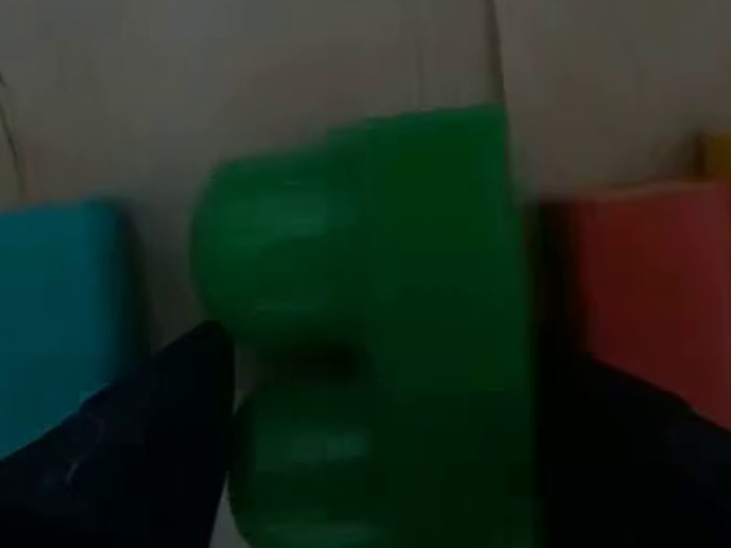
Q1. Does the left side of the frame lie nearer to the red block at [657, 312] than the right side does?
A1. No

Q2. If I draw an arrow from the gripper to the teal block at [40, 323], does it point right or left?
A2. Left

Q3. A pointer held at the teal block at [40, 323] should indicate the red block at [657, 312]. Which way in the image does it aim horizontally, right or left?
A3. Right

